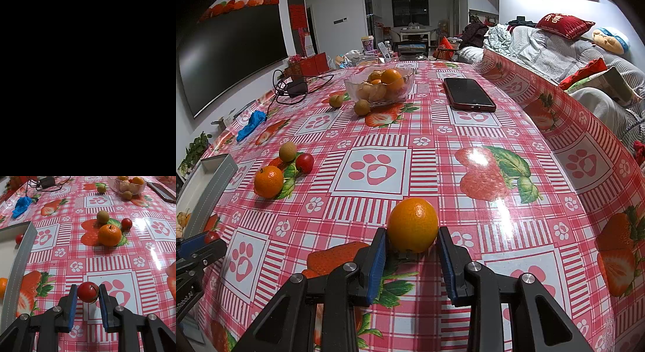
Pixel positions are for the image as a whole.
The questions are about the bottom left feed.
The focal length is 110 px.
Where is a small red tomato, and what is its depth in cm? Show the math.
Pixel: (88, 292)
Edges: (87, 303), (88, 281)
Span in pixels = √((88 - 87)² + (303 - 281)²) = 22 px
Physical span ≈ 2.3 cm
Depth = focal length × physical span / span in pixels = 110 × 2.3 / 22 = 11.5 cm
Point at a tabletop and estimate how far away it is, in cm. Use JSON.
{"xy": [108, 263], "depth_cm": 16.3}
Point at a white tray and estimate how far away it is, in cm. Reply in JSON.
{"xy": [19, 253], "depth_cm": 15.6}
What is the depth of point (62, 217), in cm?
23.7
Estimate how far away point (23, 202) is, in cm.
30.3
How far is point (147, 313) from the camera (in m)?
0.12
